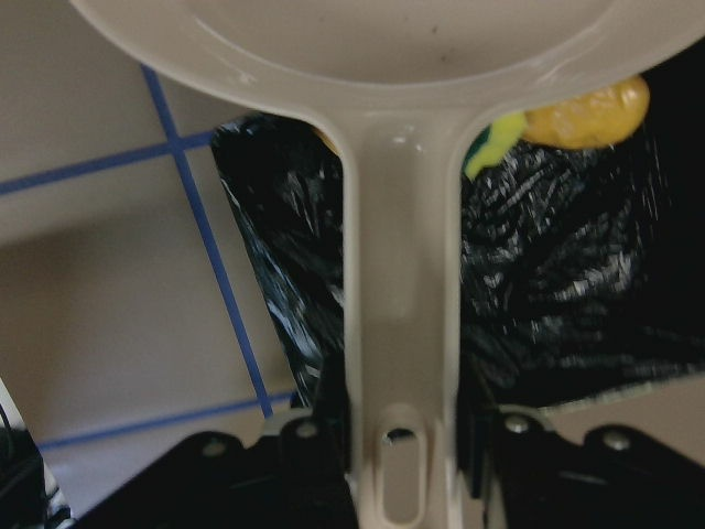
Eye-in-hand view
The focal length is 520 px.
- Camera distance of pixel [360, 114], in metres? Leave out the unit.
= 0.138
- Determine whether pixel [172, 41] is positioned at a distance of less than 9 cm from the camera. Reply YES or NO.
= NO
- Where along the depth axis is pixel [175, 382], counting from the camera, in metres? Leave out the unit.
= 0.476
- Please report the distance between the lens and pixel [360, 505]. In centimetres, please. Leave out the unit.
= 14.4
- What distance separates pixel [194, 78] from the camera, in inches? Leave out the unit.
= 5.7
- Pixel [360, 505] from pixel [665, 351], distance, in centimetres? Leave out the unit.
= 34.9
